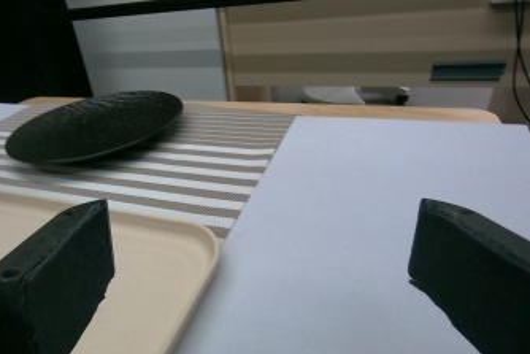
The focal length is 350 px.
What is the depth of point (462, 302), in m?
0.08
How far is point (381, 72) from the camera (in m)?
1.31
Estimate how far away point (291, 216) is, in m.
0.26
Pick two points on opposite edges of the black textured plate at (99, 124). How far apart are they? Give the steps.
Physical size ≈ 19.9 cm
Edges: (6, 152), (181, 104)
Size in the image = √((181 − 6)² + (152 − 104)²) = 181 px
